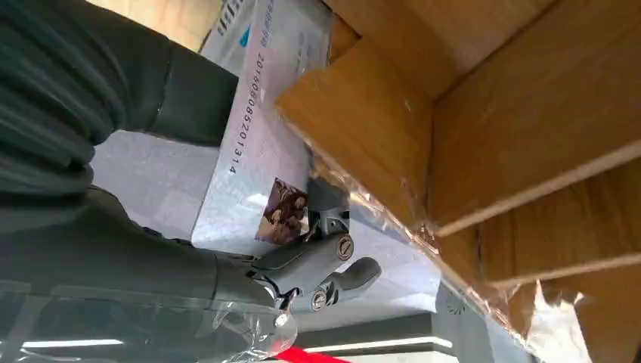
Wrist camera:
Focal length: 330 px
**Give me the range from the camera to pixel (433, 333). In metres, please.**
About 2.995 metres.

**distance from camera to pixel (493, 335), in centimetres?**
About 103.7 centimetres.

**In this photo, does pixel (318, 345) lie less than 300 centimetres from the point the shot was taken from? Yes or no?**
No.

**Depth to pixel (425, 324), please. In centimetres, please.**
About 309.0 centimetres.

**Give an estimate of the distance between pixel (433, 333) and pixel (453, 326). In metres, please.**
About 2.126 metres.

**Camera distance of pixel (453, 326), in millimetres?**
About 1142 millimetres.

